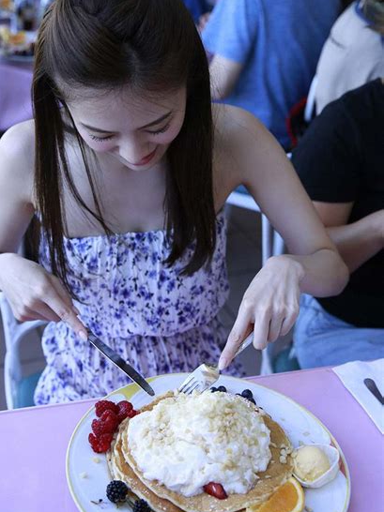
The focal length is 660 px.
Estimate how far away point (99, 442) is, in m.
0.91
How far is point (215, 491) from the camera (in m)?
0.84
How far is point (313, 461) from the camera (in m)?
0.88
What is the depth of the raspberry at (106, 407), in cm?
96.8
